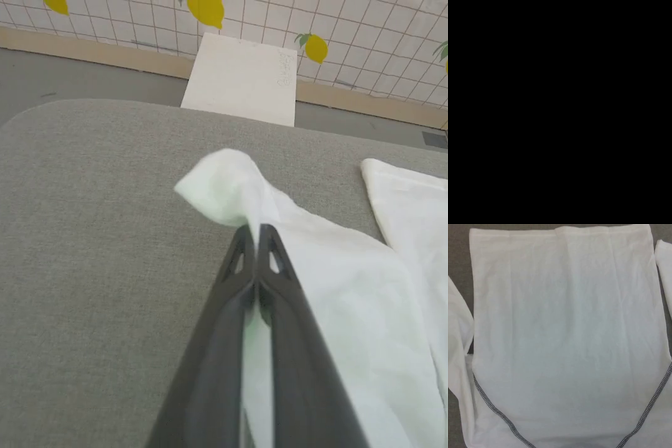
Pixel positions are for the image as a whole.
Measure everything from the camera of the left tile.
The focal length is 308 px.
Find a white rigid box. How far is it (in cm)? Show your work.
Pixel: (241, 78)
Opposite edges: (192, 70), (295, 87)
Span in pixels = sqrt((295 - 192)**2 + (87 - 70)**2) = 104 px
Real span ~ 22.1 cm
Depth = focal length * real span / span in pixels = 308 * 22.1 / 104 = 65.5 cm
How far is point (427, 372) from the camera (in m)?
0.18
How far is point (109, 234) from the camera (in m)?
0.22
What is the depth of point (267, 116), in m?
0.60
